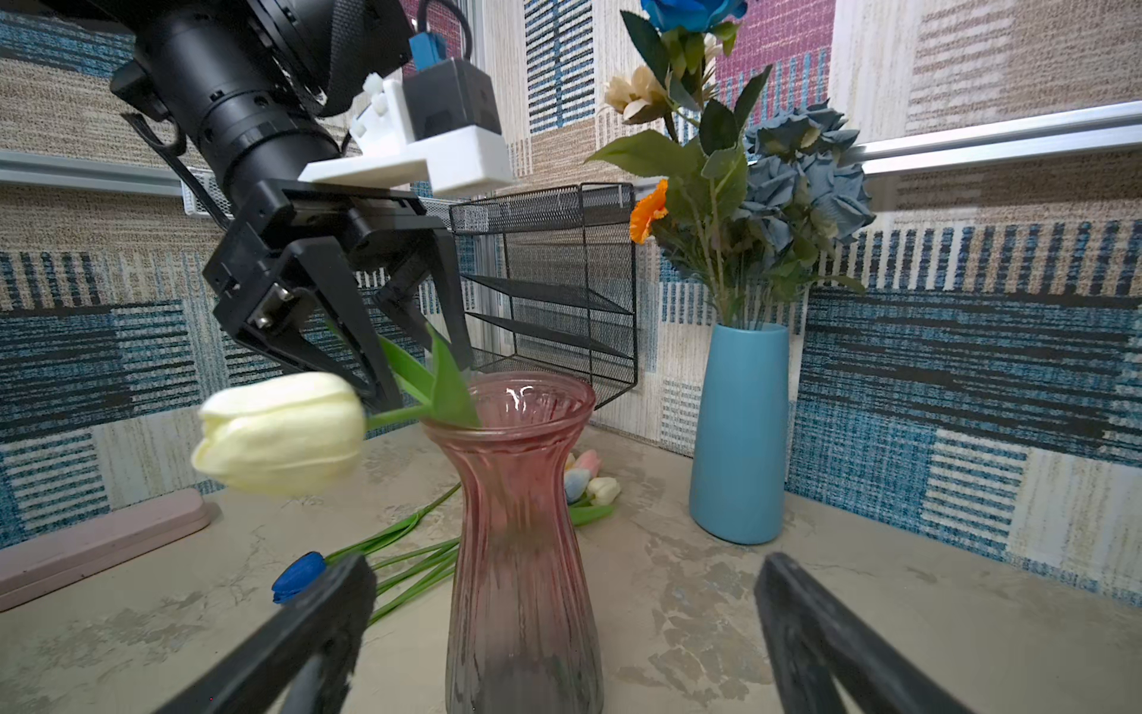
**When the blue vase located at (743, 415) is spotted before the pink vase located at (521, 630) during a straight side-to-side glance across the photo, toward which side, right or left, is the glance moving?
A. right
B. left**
B. left

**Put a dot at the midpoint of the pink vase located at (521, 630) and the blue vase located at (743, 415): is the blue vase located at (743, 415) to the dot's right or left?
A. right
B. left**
A. right

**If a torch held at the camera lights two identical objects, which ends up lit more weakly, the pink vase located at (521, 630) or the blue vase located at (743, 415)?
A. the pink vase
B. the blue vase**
B. the blue vase

